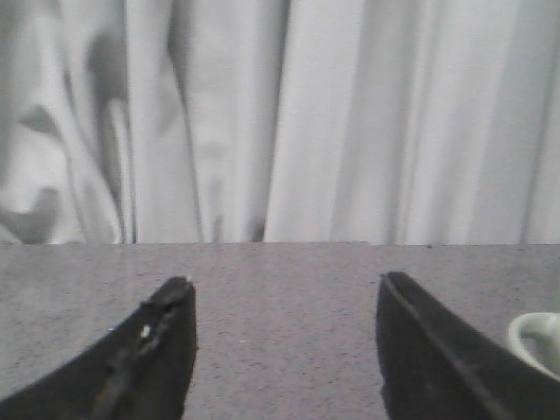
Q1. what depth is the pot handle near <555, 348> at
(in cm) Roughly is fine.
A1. 27

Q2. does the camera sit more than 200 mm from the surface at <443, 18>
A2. yes

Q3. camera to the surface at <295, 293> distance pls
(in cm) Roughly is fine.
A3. 55

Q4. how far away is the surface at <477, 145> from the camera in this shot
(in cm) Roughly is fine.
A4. 61

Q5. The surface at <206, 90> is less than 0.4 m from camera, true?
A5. no

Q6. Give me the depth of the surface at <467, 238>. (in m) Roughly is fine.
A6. 0.66

